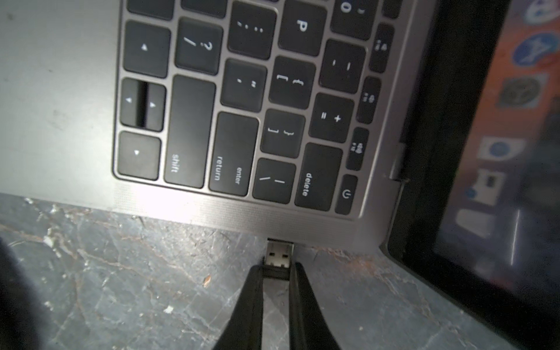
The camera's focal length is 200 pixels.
Checking: how far is the point at (249, 148) from the point at (51, 262) in inches? Digits only. 4.3
What's the z-distance of the point at (179, 311) from the camera in inches? Digits only. 4.0
the depth at the wireless mouse receiver at pixel (279, 256) in inches? Digits only. 3.8
What's the z-distance of the point at (51, 262) from the camera in inches? Digits only. 3.7
